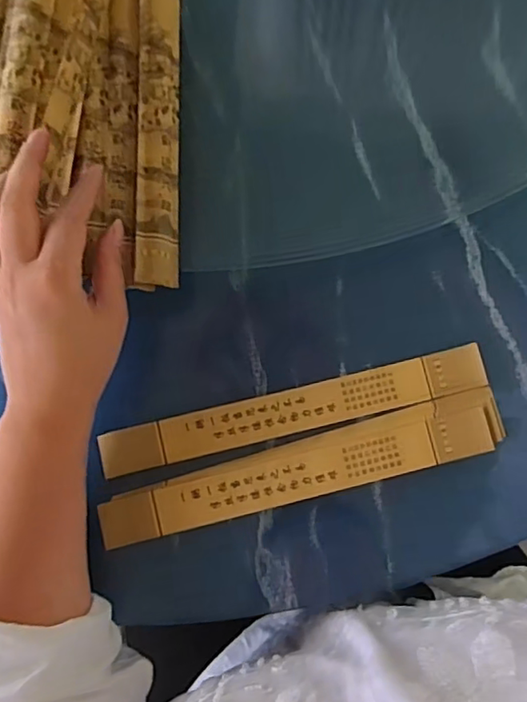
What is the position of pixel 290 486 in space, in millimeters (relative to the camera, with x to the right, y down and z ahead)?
(18, 91, 382)

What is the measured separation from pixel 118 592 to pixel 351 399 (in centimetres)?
20.5

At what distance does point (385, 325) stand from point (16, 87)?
28.1cm

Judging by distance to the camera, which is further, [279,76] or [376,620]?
[279,76]

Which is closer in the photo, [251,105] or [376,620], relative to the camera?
[376,620]

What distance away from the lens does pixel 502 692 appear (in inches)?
9.79

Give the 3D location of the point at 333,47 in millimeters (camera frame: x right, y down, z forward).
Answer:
(53, -224, 459)

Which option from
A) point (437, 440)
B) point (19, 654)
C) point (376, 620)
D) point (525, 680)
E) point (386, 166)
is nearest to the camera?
point (525, 680)

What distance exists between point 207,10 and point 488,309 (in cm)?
30.8

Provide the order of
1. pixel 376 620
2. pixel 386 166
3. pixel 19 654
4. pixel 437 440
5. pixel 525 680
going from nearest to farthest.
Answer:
pixel 525 680
pixel 19 654
pixel 376 620
pixel 437 440
pixel 386 166

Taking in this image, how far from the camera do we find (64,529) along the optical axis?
342 millimetres

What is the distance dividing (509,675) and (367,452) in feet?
0.531

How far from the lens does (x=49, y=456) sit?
1.095ft

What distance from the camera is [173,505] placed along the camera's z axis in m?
0.382

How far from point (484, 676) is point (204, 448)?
0.221 meters

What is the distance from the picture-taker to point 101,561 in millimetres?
381

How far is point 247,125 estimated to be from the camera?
454 mm

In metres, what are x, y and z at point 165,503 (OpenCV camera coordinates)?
(-0.065, 0.102, 0.383)

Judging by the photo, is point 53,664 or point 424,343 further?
point 424,343

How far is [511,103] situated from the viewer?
0.454m

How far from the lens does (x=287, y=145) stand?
0.451 metres

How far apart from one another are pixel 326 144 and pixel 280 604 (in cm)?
33.3

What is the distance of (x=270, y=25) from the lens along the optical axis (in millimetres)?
469
